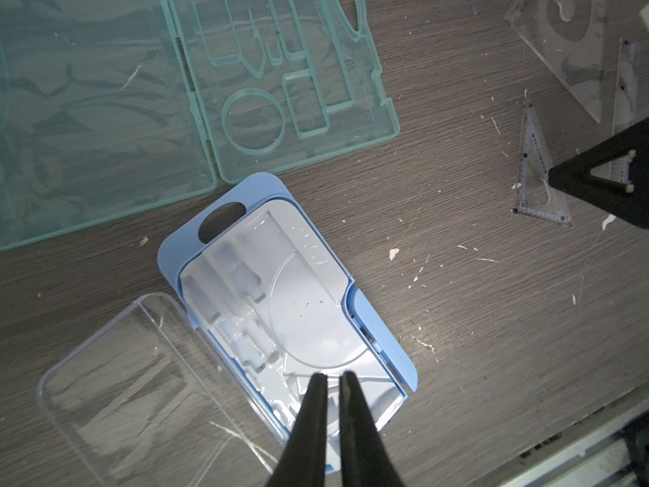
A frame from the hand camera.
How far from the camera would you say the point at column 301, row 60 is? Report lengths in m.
0.226 m
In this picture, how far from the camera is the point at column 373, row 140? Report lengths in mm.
233 mm
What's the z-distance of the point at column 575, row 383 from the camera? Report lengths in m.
0.253 m
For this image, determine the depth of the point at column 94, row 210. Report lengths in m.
0.193 m
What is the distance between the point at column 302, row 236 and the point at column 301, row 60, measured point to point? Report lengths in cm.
14.3 cm
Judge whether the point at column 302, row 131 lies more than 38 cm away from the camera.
No
